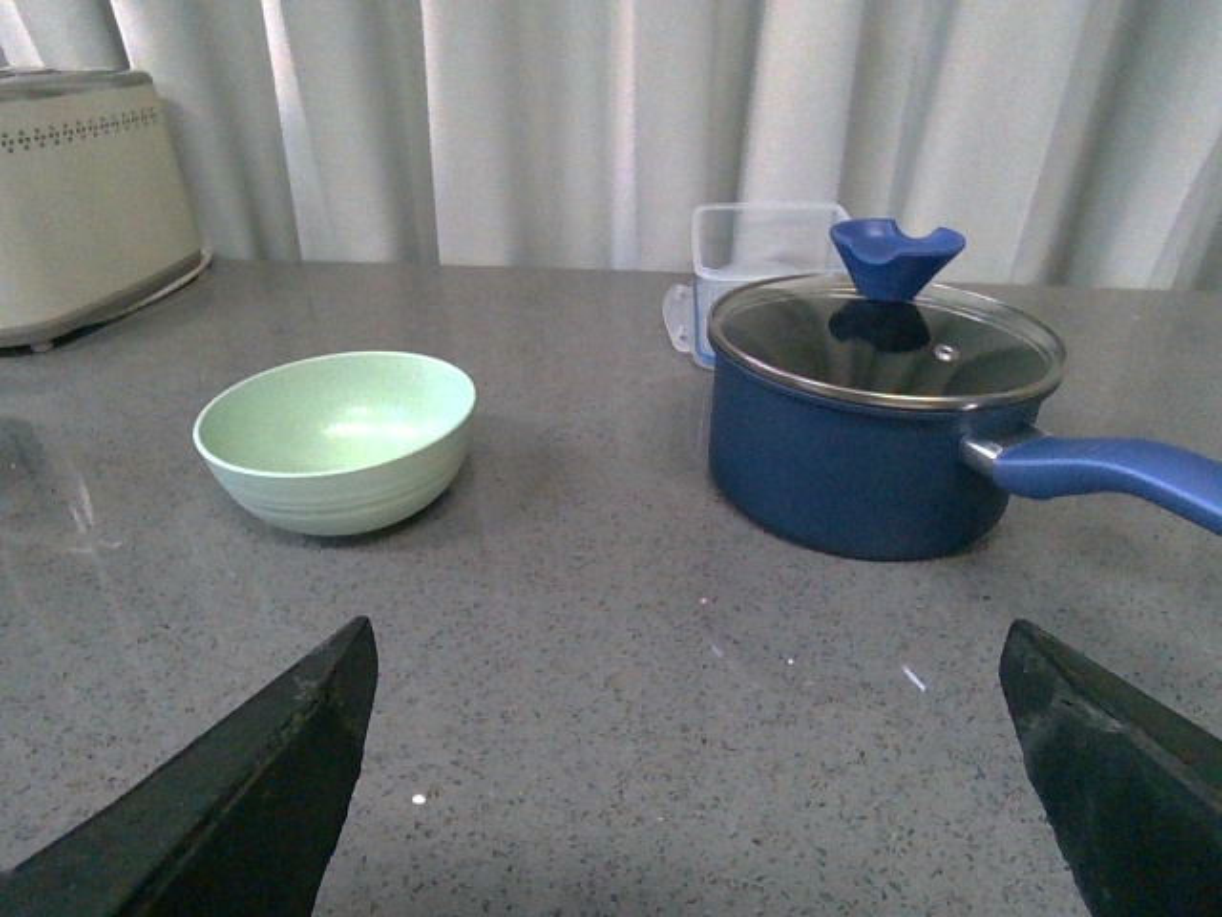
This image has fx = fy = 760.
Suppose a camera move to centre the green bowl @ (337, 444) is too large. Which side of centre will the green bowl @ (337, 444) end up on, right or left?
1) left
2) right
2
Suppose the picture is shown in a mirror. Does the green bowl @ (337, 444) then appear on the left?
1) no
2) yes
1
